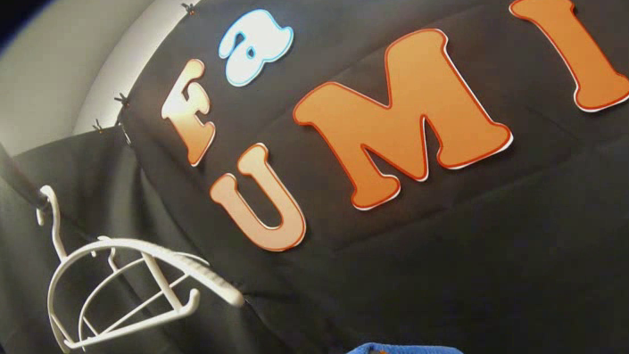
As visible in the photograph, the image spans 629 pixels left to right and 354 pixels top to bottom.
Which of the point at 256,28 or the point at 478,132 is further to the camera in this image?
the point at 256,28

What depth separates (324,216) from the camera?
0.711 m

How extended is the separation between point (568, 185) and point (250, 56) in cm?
82.7

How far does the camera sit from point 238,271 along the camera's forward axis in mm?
962

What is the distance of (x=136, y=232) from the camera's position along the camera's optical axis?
902 mm

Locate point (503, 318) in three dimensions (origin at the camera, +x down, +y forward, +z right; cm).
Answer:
(40.4, 53.8, 49.4)

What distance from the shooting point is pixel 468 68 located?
465mm

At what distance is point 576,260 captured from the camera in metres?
0.407

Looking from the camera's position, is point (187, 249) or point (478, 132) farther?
point (187, 249)

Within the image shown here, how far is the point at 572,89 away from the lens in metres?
0.363

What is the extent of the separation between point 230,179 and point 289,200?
0.676ft

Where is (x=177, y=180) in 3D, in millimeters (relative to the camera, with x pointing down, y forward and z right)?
(-7, 967, -499)

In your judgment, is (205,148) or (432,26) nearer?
(432,26)

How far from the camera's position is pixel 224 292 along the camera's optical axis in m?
0.165

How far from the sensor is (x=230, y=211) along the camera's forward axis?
0.858 m

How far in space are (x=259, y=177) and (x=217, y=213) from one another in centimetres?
25.9

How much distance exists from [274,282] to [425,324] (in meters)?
0.512

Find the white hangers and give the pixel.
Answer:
(134, 288)
